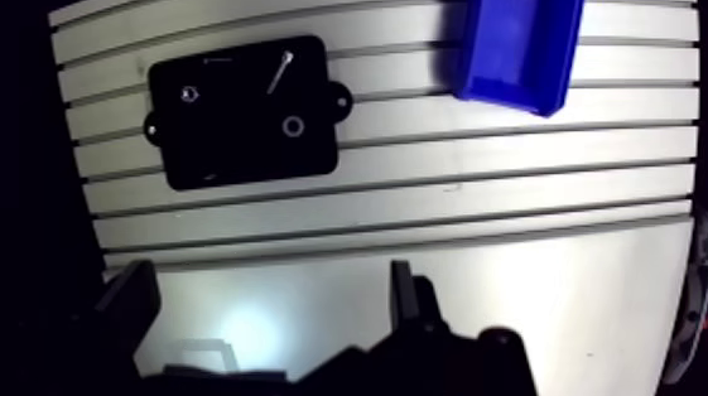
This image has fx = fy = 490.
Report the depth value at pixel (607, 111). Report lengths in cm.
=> 50.3cm.
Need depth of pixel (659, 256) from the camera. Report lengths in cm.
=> 54.7cm.
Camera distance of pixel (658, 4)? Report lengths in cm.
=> 46.2cm.
